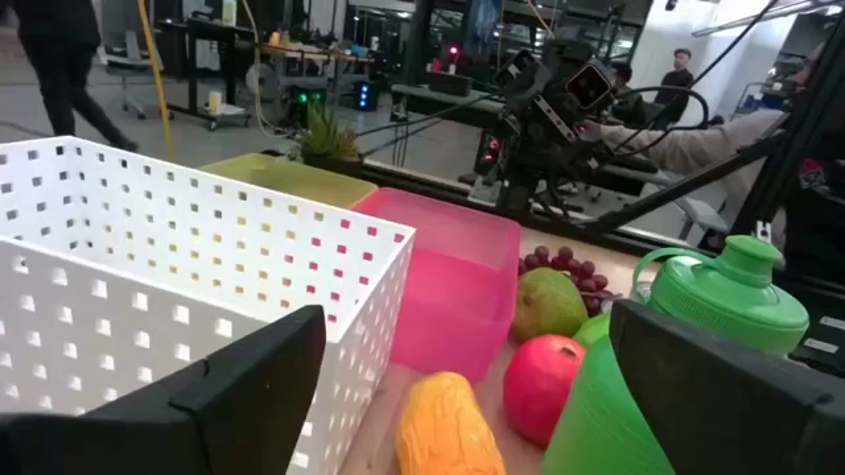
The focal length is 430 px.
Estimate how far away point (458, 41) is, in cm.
115.5
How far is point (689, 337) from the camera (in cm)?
8.1
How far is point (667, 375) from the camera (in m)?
0.09
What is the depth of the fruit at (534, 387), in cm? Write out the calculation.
Actual size ≈ 7.1 cm
Edges: (518, 431), (555, 335)
Size in the image = √((555 − 518)² + (431 − 335)²) = 103 px
Distance = focal length × actual size / size in the image = 430 × 7.1 / 103 = 29.6 cm
